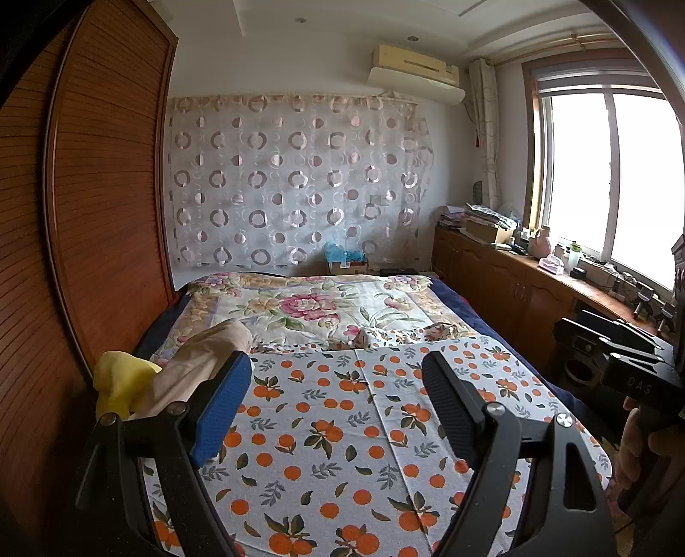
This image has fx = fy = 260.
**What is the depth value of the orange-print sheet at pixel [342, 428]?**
31.3 cm

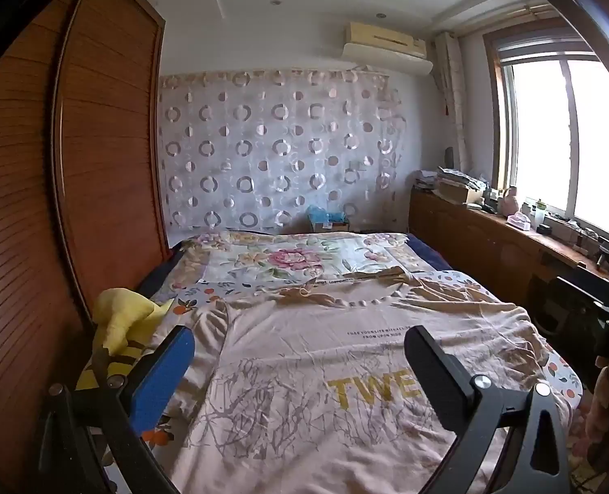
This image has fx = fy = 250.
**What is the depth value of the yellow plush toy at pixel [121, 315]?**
40.5 cm

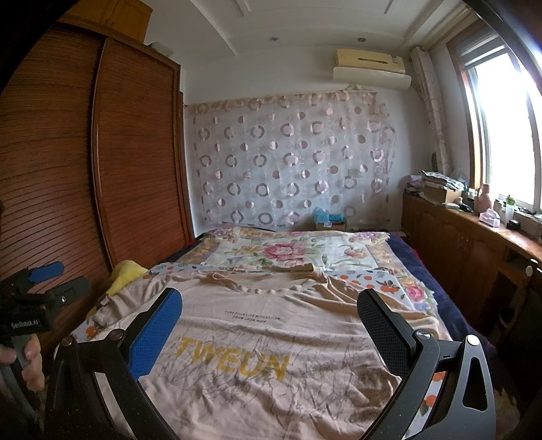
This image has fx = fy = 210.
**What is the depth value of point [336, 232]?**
152.9 cm

